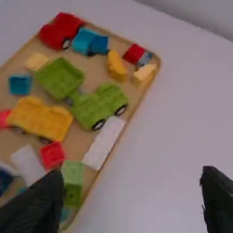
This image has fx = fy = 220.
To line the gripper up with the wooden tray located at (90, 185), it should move 2.5 inches to the left and 7.5 inches down.
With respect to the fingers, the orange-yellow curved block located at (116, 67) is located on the left.
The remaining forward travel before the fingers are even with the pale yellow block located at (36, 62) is 13.2 inches.
